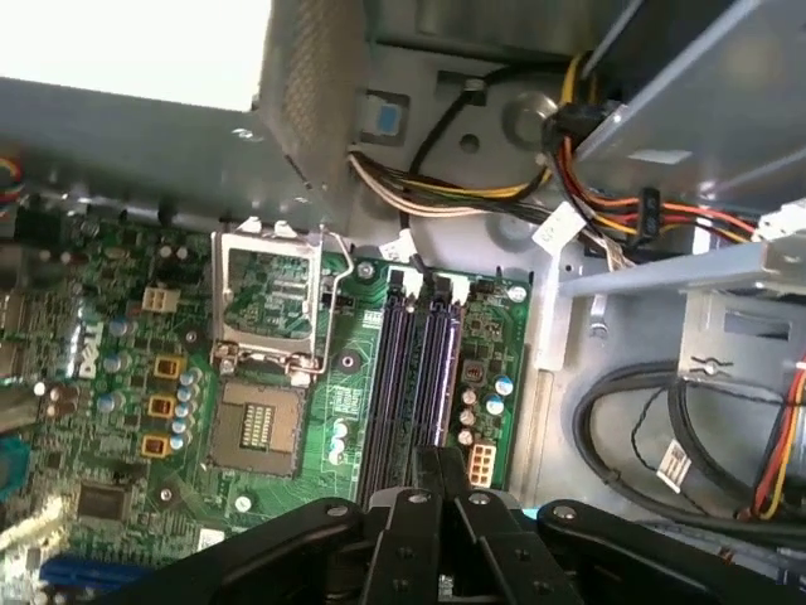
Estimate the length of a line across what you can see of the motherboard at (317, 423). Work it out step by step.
Real size ≈ 22.6 cm
Edge pixels: (35, 406), (511, 435)
Size in pixels = √((511 − 35)² + (435 − 406)²) = 477 px
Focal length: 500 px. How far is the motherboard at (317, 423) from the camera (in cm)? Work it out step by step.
Depth = focal length × real size / size in pixels = 500 × 22.6 / 477 = 23.7 cm
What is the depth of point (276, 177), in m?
0.141
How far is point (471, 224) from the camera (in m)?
0.247
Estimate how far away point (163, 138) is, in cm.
11.9
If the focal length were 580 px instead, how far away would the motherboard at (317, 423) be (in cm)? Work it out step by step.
Depth = focal length × real size / size in pixels = 580 × 22.6 / 477 = 27.5 cm
